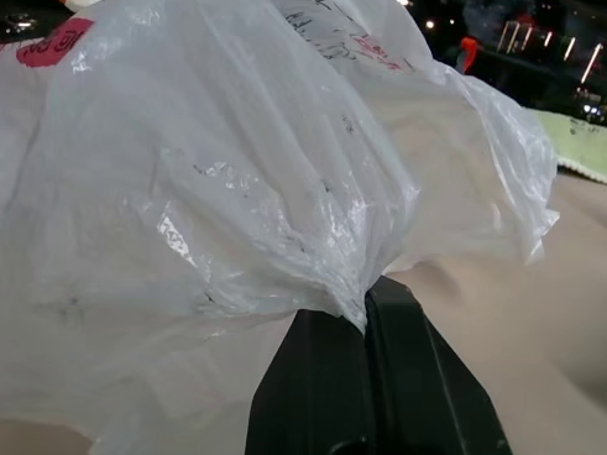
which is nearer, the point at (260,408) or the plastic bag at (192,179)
the point at (260,408)
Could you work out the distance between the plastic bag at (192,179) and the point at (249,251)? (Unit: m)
0.020m
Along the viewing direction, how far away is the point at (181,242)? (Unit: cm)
9.0cm
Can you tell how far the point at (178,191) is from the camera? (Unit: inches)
3.7in
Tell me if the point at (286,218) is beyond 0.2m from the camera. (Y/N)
N
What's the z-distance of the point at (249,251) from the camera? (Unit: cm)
8.4cm
